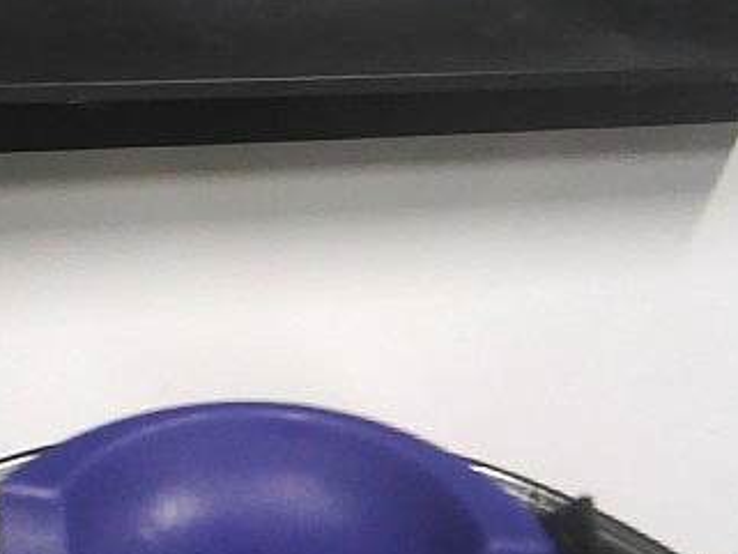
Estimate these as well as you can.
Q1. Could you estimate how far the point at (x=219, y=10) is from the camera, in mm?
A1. 380 millimeters

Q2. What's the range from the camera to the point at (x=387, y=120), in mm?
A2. 392 millimeters

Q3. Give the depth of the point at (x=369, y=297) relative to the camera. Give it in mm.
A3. 481 millimeters

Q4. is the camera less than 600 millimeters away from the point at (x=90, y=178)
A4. yep

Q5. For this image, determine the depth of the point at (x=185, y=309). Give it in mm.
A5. 450 millimeters

